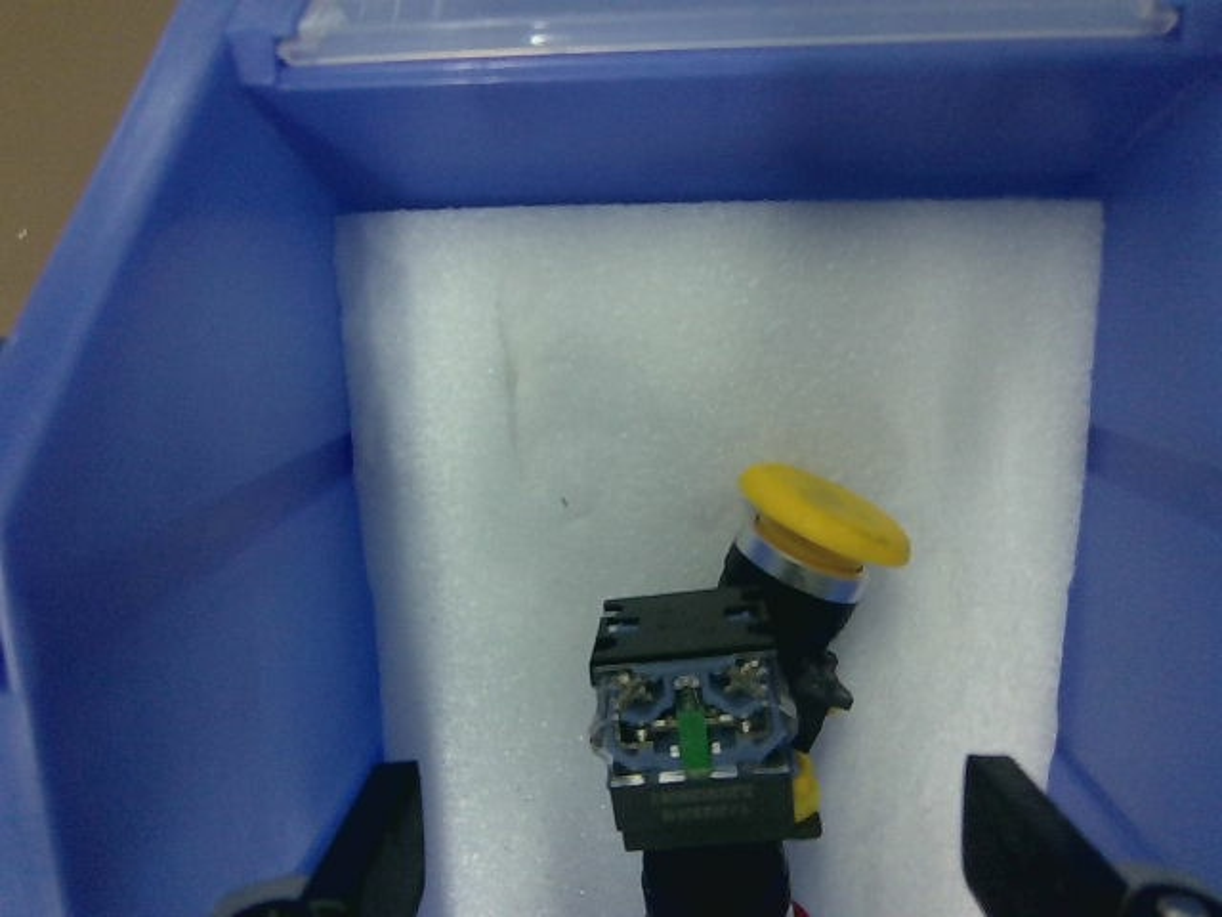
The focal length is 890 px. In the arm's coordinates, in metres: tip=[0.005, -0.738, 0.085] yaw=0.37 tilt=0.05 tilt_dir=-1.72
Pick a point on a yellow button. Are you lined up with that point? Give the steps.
Yellow button: pixel (816, 511)
Spot straight below the gripper: (684, 779)
Gap right in the picture ≈ 0.028 m
Gap up in the picture ≈ 0.044 m
Picture right, in the arm's axes = (cos(yaw), sin(yaw)) = (cos(0.37), sin(0.37)) = (0.932, 0.362)
Picture up, in the arm's axes = (-sin(yaw), cos(yaw)) = (-0.362, 0.932)
Move = gap right * picture right + gap up * picture up = 0.028 * (0.932, 0.362) + 0.044 * (-0.362, 0.932) = (0.010, 0.051) m
Goal = tip + move = (0.005, -0.738) + (0.010, 0.051) = (0.015, -0.687) m
Length of the move = sqrt(0.010^2 + 0.051^2) = 0.052 m
Lined up (within 0.02 m)? 0.052 >= 0.02, so no
